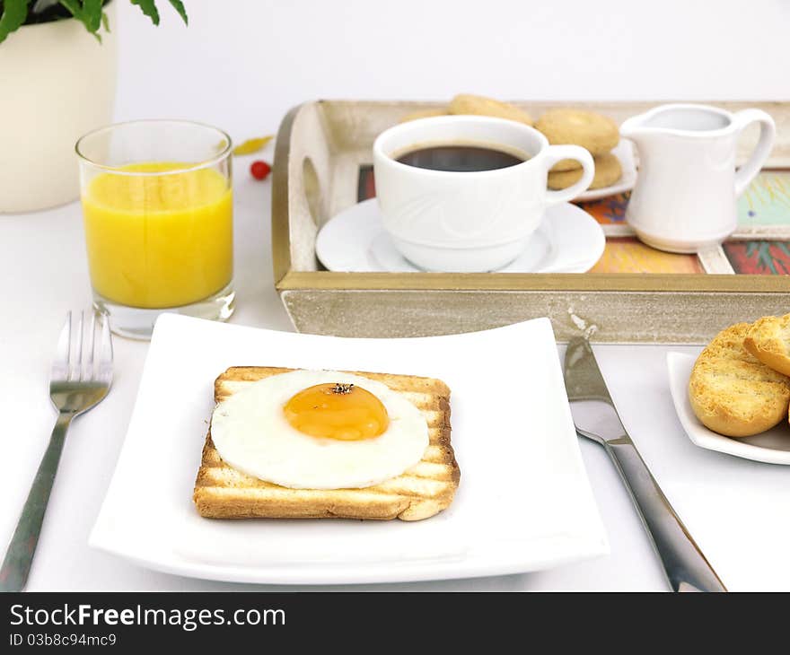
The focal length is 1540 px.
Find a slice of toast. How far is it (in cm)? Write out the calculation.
Position in the image: (337, 502)
Edges: (195, 483), (453, 456)
Size in pixels = sqrt((453 - 195)**2 + (483 - 456)**2) = 259 px
Real size ~ 10.5 cm
Depth = focal length * real size / size in pixels = 1540 * 10.5 / 259 = 62.4 cm
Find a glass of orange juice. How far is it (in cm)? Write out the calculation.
Position in the image: (157, 221)
Edges: (150, 336), (152, 120)
Size in pixels = sqrt((152 - 150)**2 + (336 - 120)**2) = 216 px
Real size ~ 11.0 cm
Depth = focal length * real size / size in pixels = 1540 * 11.0 / 216 = 78.4 cm
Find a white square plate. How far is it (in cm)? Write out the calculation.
Position in the image: (460, 540)
Edges: (118, 465), (582, 465)
Size in pixels = 582 - 118 = 464 px
Real size ~ 19.2 cm
Depth = focal length * real size / size in pixels = 1540 * 19.2 / 464 = 63.7 cm
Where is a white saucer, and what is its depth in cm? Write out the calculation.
Position in the image: (380, 255)
Edges: (315, 244), (603, 244)
Size in pixels = 603 - 315 = 288 px
Real size ~ 15.7 cm
Depth = focal length * real size / size in pixels = 1540 * 15.7 / 288 = 84.0 cm
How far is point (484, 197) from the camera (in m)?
0.787
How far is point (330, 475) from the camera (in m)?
0.621
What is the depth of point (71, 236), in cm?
91.5
